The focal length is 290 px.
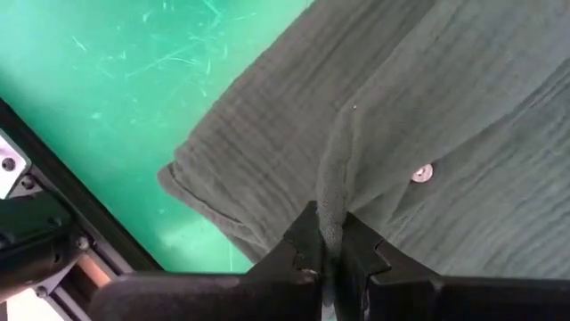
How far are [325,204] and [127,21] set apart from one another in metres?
0.184

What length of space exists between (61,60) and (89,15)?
0.038 meters

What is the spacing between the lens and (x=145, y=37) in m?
0.188

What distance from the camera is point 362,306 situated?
0.200ft

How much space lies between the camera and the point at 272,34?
0.569 feet

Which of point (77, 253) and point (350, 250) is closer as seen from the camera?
point (350, 250)

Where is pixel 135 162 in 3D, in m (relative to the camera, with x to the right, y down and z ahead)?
(-0.106, 0.000, 0.201)

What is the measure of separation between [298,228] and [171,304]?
4.6cm

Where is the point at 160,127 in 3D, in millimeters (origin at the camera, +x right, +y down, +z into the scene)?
(-85, -24, 194)

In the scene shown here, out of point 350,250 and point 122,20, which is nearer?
point 350,250

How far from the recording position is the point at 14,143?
193 mm

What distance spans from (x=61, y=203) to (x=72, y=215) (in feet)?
0.034

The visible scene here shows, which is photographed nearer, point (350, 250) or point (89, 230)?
point (350, 250)

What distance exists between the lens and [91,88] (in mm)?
199

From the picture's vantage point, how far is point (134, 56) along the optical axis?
0.626 feet

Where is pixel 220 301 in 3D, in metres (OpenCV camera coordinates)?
(-0.008, 0.017, 0.036)

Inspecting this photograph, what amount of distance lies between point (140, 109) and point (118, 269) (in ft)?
0.362

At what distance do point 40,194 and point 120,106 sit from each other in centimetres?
7.5

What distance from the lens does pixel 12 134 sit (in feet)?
0.659

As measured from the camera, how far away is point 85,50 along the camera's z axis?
0.196 metres

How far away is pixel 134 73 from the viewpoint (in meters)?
0.192
